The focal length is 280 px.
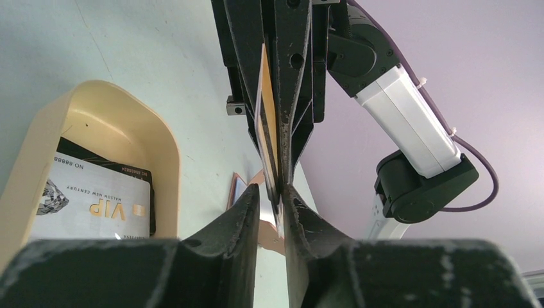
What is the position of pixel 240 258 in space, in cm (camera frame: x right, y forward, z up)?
(-0.7, 6.1, -2.3)

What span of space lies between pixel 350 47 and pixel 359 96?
2.38 inches

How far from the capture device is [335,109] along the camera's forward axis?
900 millimetres

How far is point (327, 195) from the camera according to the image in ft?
3.067

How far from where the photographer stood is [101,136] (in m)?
0.225

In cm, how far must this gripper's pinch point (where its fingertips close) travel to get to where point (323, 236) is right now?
7.4

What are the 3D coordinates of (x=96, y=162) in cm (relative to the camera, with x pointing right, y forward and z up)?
(-12.5, 19.3, -0.5)

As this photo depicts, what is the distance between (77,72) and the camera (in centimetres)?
23.1

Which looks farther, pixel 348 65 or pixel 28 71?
pixel 348 65

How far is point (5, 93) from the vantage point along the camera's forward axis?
0.176m

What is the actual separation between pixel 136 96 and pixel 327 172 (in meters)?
0.726

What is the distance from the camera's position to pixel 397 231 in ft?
1.448

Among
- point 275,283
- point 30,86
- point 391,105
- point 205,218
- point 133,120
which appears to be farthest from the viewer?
point 275,283

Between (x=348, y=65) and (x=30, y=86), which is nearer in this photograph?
(x=30, y=86)

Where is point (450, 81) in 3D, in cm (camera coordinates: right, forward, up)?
(51.1, 79.0, 21.4)

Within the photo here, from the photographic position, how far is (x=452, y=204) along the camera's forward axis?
81.8 centimetres

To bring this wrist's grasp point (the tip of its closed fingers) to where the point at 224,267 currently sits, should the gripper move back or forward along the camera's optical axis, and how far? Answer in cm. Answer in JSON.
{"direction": "back", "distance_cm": 10.3}

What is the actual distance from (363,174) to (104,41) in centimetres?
79.4

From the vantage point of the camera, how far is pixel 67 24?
0.238 metres

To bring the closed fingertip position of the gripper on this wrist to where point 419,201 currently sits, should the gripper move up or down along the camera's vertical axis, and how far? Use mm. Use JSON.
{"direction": "down", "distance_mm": 47}

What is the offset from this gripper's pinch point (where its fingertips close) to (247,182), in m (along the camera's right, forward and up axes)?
(-0.042, 0.322, -0.029)

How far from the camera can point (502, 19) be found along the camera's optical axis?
0.735m

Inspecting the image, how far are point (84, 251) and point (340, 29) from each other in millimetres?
259

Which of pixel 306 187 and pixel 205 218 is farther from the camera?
pixel 306 187

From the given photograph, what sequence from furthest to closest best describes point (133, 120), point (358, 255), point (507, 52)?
point (507, 52)
point (133, 120)
point (358, 255)

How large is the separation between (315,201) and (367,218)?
0.583 ft

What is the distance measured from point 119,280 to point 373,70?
283 mm
